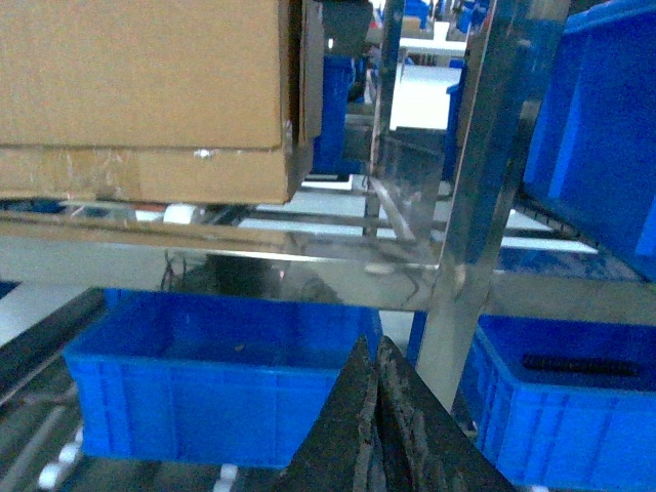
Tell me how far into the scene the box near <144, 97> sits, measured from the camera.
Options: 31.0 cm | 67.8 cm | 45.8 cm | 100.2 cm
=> 31.0 cm
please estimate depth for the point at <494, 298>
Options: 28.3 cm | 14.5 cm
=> 28.3 cm
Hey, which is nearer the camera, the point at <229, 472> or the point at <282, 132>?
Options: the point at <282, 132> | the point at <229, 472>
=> the point at <282, 132>
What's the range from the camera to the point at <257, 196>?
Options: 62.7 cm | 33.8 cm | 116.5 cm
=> 33.8 cm
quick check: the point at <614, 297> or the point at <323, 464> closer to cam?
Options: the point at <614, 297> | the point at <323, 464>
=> the point at <323, 464>
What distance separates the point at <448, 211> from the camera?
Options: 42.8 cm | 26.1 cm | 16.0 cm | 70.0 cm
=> 26.1 cm
